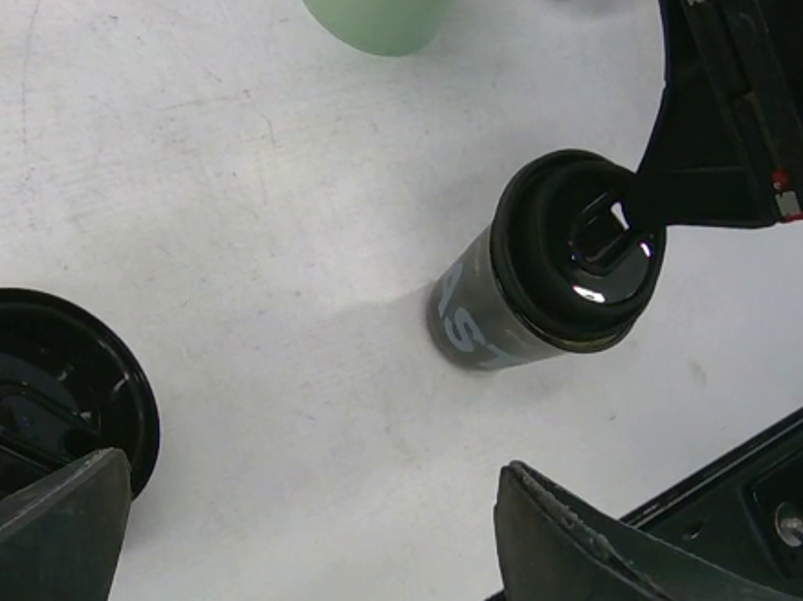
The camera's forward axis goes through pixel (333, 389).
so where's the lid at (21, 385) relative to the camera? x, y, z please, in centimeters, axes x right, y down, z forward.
(-11.0, -0.1, 25.3)
